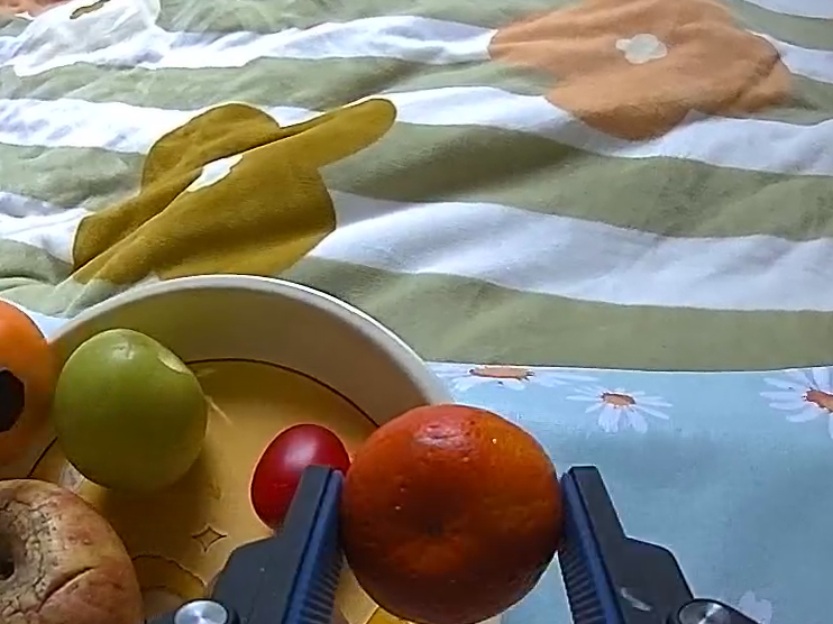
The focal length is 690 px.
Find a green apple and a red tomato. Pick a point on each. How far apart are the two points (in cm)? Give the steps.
Green apple: pixel (128, 406), depth: about 18.9 cm
Red tomato: pixel (277, 461), depth: about 19.6 cm
Offset in the image plane: about 4.8 cm
Depth offset = 19.6 - 18.9 = 0.7 cm
Total distance = sqrt(offset in the image plane^2 + depth offset^2) = sqrt(4.8^2 + 0.7^2) = 4.9 cm
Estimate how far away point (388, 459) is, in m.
0.11
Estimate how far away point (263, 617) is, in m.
0.07
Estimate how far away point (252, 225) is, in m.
0.52
